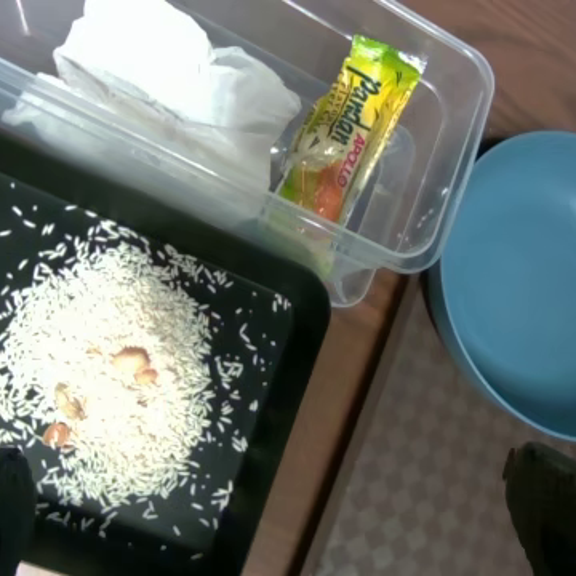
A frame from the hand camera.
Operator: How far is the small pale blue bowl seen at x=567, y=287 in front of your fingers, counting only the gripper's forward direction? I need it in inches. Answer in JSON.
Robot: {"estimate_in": 10.7}
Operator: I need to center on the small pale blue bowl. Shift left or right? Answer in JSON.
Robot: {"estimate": "right"}
